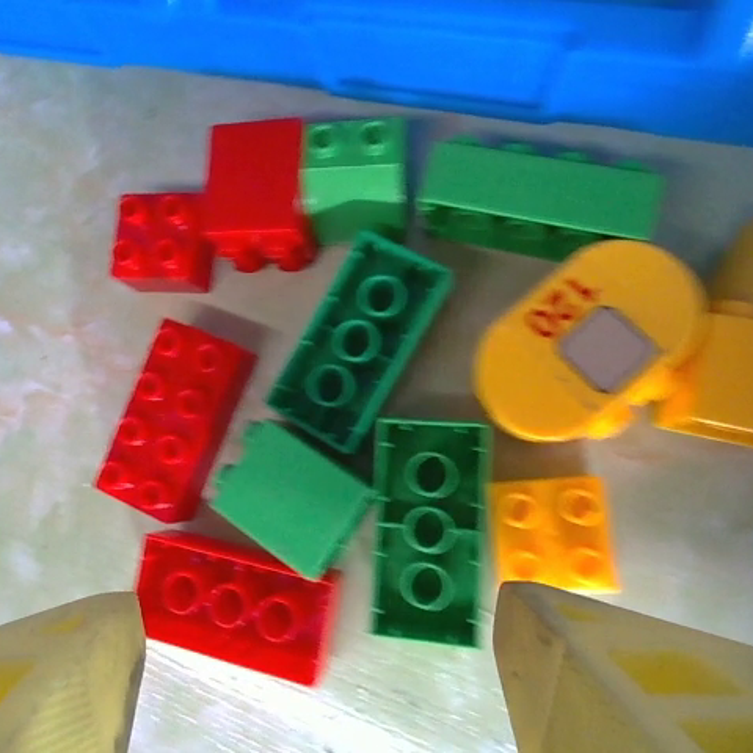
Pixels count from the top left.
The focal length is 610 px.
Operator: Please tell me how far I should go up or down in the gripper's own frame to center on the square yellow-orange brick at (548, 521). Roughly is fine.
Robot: Down: 4 cm.
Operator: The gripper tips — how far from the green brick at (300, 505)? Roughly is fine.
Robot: 8 cm.
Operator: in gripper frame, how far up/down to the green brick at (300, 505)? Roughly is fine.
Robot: Down: 4 cm.
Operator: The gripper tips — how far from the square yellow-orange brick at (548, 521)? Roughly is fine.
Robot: 10 cm.
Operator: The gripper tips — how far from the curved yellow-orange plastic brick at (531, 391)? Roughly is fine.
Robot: 10 cm.
